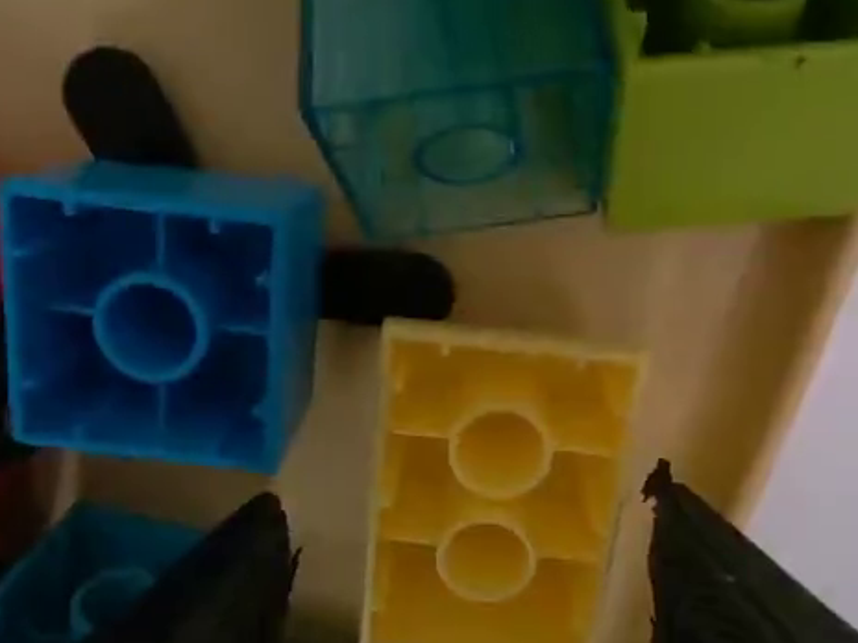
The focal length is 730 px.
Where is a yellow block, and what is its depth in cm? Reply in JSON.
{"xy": [498, 501], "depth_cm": 9.4}
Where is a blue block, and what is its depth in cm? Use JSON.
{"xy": [296, 331], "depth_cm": 9.0}
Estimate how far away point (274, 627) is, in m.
0.087
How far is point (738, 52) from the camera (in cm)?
6.9
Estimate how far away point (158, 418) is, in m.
0.088
